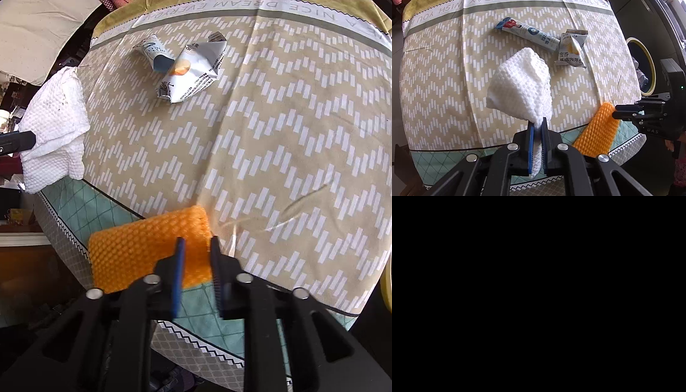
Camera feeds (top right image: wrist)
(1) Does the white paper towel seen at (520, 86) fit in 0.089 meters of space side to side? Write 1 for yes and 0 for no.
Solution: 1
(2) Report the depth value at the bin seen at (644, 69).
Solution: 0.434 meters
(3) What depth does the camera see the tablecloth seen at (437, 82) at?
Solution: 0.195 meters
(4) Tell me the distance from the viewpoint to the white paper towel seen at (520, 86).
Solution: 0.113 meters
